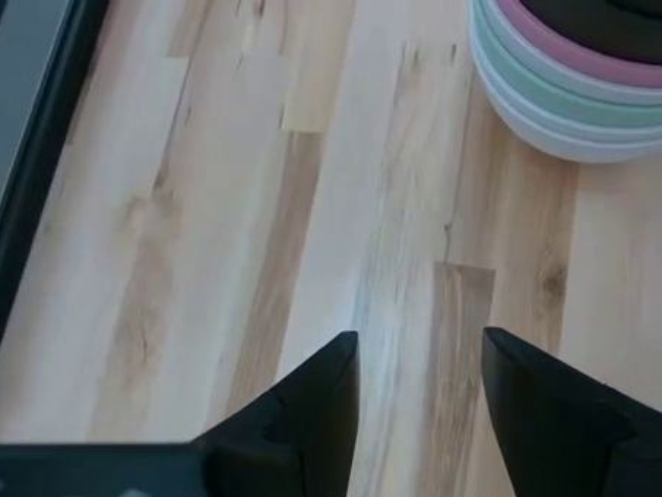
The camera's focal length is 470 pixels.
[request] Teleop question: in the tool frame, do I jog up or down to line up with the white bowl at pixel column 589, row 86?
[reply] Go up.
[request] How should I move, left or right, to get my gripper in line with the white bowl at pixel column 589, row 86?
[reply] right
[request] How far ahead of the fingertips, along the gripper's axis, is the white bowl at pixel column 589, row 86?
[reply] 107 millimetres from the fingertips.
